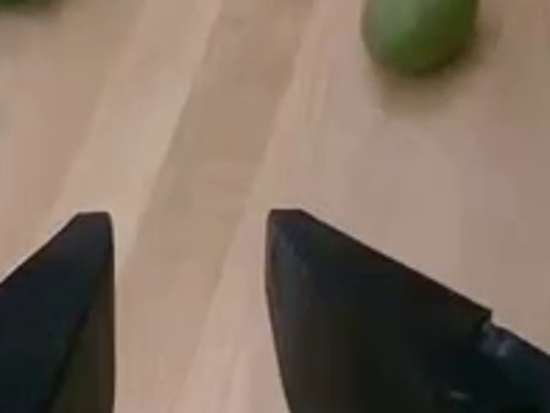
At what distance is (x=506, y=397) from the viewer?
0.068 metres

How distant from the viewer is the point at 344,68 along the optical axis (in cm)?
45.8

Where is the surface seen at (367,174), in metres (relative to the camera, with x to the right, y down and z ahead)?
(0.040, -0.016, 0.432)

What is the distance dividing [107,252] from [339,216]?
1.099ft

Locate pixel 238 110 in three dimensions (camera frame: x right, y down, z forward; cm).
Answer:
(-1.9, -4.9, 45.7)

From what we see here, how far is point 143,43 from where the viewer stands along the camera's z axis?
1.594 feet

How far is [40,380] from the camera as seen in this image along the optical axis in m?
0.066

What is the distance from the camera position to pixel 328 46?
46.5 centimetres

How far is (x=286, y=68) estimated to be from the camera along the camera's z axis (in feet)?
1.521

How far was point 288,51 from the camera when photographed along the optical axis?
1.534 ft

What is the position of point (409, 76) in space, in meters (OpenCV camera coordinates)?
(0.062, -0.063, 0.451)

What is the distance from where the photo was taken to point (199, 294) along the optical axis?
1.376 feet

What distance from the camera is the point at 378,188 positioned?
0.428 metres

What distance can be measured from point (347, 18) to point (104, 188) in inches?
5.97

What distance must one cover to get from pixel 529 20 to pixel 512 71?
30mm
